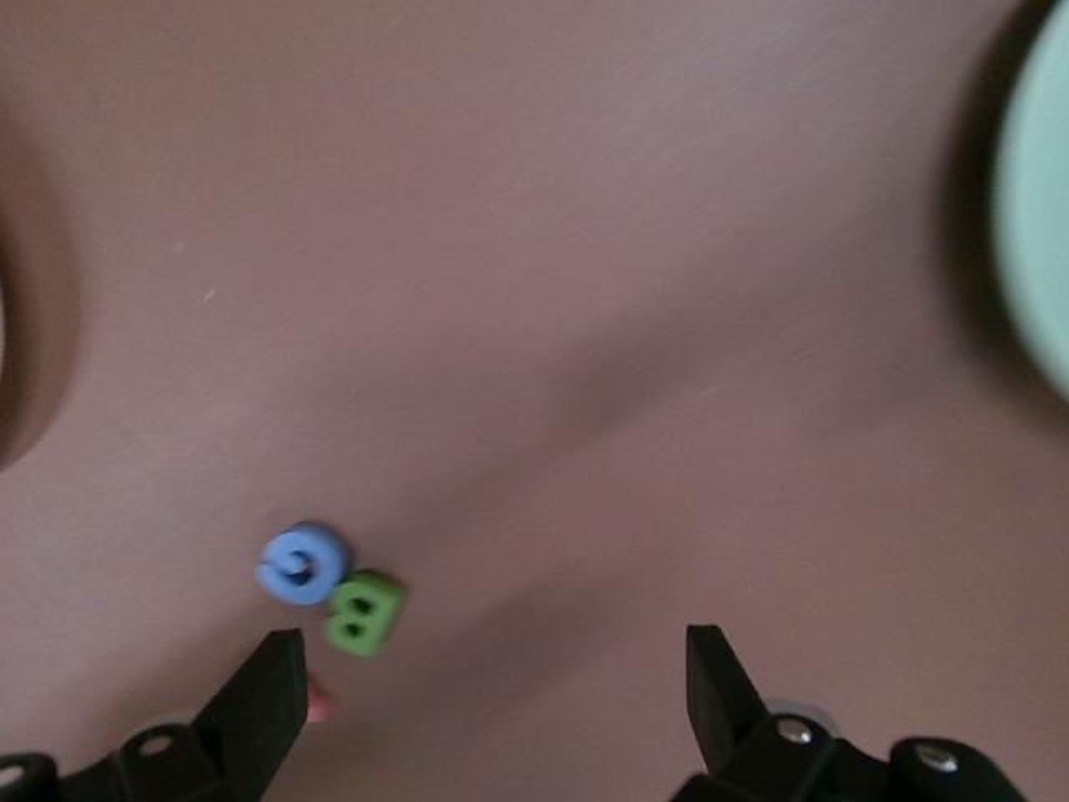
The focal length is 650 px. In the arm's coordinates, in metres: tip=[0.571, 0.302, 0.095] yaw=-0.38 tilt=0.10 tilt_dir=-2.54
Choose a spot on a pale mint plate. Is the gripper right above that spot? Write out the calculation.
Pale mint plate: pixel (1029, 204)
Spot straight below the gripper: (523, 503)
Offset right in the picture: about 0.176 m
Offset up in the picture: about 0.114 m
Picture right, in the arm's axes = (cos(yaw), sin(yaw)) = (cos(-0.38), sin(-0.38)) = (0.929, -0.371)
Picture up, in the arm's axes = (-sin(yaw), cos(yaw)) = (0.371, 0.929)
Move = offset right * picture right + offset up * picture up = 0.176 * (0.929, -0.371) + 0.114 * (0.371, 0.929) = (0.206, 0.041) m
New position = tip + move = (0.571, 0.302) + (0.206, 0.041) = (0.777, 0.343) m
Distance to move = sqrt(0.206^2 + 0.041^2) = 0.210 m
Lined up (within 0.02 m)? 0.210 >= 0.02, so no
